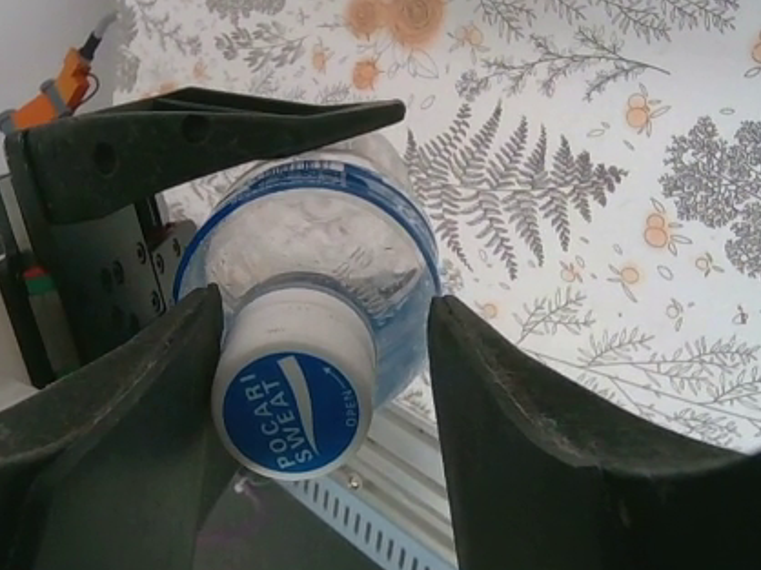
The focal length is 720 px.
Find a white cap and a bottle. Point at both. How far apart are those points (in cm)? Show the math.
White cap: at (297, 368), depth ≈ 12.4 cm
Bottle: at (317, 246), depth ≈ 15.6 cm
Difference in the image plane ≈ 2.0 cm
Depth difference = 15.6 − 12.4 = 3.2 cm
Distance = √(difference in the image plane² + depth difference²) = √(2.0² + 3.2²) = 3.8 cm
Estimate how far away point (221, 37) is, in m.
0.582
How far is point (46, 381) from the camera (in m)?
0.168
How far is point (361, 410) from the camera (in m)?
0.125
